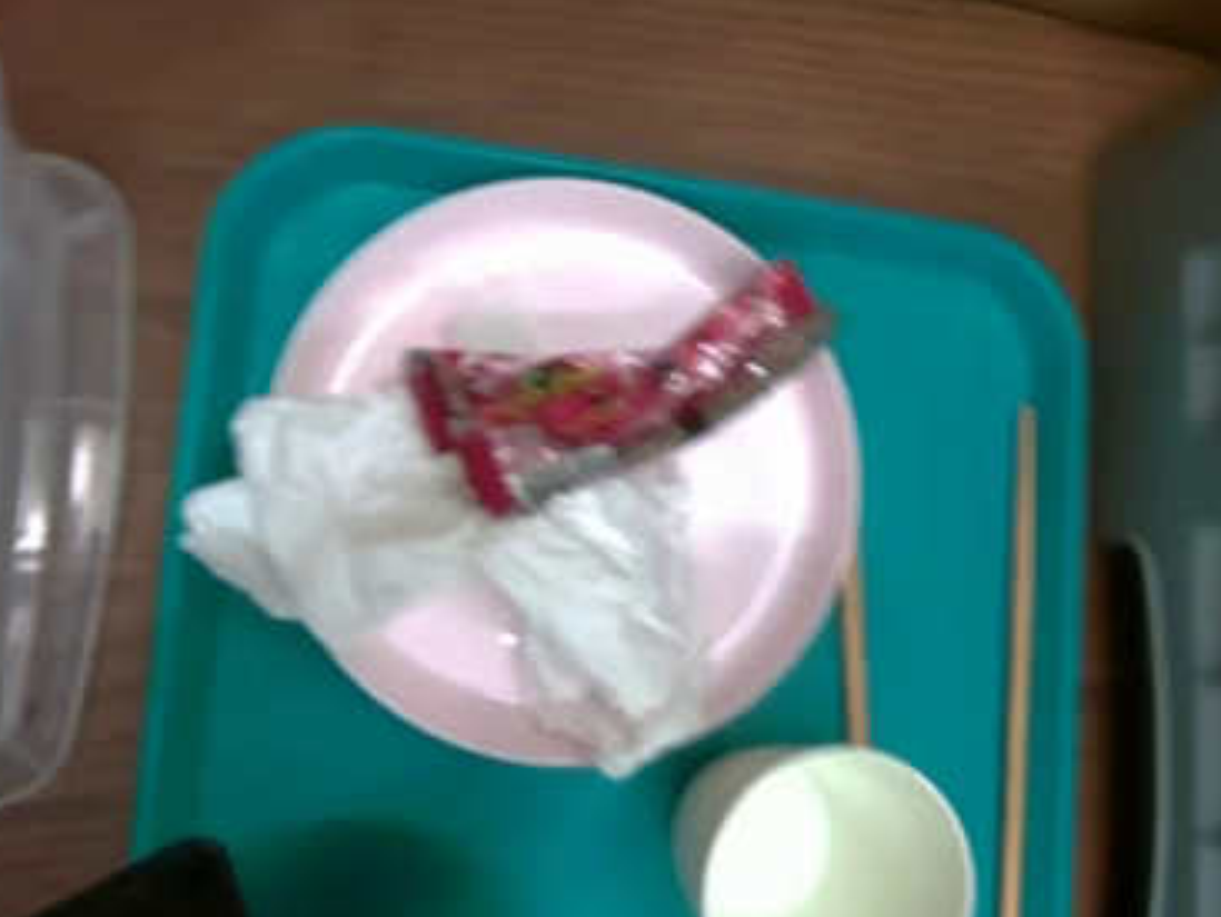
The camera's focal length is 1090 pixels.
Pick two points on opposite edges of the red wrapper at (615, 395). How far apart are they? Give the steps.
Actual size ~ 12.5 cm
Endpoints: (432, 440), (814, 348)
Apparent size = sqrt((814 - 432)**2 + (440 - 348)**2) = 393 px
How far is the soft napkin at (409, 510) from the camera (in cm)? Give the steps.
Actual size ~ 14.9 cm
Endpoints: (231, 429), (701, 644)
Apparent size = sqrt((701 - 231)**2 + (644 - 429)**2) = 517 px
Distance = focal length * actual size / apparent size = 1090 * 14.9 / 517 = 31.4 cm
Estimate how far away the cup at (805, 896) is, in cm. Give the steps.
Actual size ~ 7.9 cm
Endpoints: (688, 896), (972, 896)
Apparent size = 972 - 688 = 284 px
Distance = focal length * actual size / apparent size = 1090 * 7.9 / 284 = 30.3 cm
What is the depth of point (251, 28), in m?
0.351
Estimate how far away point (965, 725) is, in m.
0.397
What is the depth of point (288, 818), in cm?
33.0
